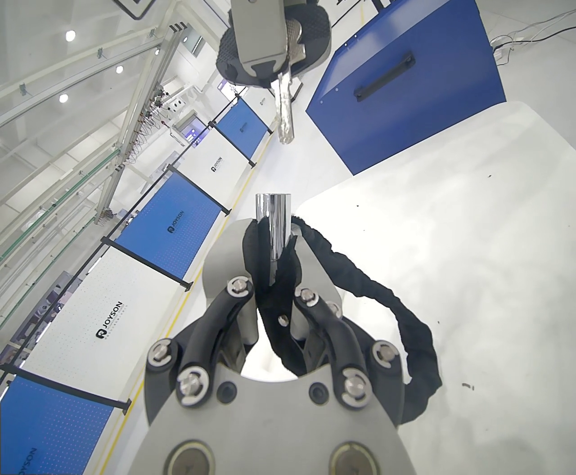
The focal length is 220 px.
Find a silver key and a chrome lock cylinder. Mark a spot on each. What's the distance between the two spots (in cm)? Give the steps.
Silver key: at (284, 112), depth: about 10.3 cm
Chrome lock cylinder: at (273, 215), depth: about 11.3 cm
Gap in the image plane: about 4.9 cm
Depth gap = 11.3 - 10.3 = 1.0 cm
Total distance = sqrt(gap in the image plane^2 + depth gap^2) = sqrt(4.9^2 + 1.0^2) = 5.0 cm
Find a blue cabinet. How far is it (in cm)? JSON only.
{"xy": [405, 76], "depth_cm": 47.0}
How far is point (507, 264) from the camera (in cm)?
25.6
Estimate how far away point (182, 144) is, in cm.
476.1
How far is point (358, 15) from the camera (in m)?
3.43
